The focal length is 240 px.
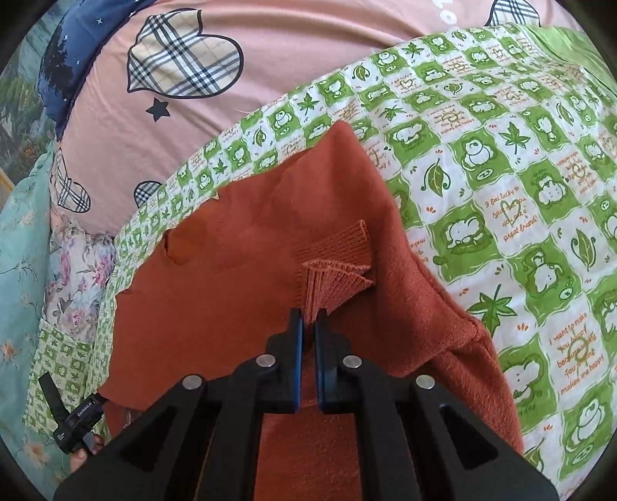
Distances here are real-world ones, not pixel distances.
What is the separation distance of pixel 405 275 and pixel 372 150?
4.61 inches

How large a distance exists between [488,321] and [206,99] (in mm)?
402

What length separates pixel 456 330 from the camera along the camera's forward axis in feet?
0.29

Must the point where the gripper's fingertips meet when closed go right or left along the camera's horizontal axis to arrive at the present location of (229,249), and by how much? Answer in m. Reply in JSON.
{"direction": "left", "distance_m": 0.080}

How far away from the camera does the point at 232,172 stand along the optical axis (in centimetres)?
31.2

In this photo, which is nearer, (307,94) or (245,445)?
(245,445)

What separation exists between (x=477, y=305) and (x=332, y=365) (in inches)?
3.32

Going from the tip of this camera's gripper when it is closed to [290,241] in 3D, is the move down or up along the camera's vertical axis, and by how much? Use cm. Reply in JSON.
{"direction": "up", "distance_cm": 4.6}

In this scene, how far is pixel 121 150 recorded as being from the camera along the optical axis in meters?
0.32

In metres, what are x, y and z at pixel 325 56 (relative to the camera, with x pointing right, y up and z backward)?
(0.026, 0.264, -0.236)

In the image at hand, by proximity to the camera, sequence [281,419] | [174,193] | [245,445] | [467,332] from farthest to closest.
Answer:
[174,193], [281,419], [467,332], [245,445]

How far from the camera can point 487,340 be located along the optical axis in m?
0.08

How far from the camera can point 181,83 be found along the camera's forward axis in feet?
0.80

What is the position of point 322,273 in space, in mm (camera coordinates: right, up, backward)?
(8, -11, -118)

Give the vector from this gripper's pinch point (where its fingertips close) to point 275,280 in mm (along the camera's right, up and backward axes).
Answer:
(-25, 15, -52)

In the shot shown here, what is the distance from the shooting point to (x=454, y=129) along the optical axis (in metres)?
0.14

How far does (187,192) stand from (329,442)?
0.40 metres

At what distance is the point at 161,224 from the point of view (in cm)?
38.4

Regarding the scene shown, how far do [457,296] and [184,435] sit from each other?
0.14m

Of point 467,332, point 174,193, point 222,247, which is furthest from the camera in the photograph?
point 174,193

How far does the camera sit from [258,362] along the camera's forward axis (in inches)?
3.02

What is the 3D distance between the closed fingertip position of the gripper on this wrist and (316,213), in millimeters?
84

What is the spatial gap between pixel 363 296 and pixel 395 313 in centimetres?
2.6

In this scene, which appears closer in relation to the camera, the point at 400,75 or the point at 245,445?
the point at 245,445

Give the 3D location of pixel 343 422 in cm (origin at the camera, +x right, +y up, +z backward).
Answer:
(2.0, -9.4, -10.5)

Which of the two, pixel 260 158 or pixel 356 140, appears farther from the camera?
pixel 260 158

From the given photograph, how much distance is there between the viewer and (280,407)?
0.06 metres
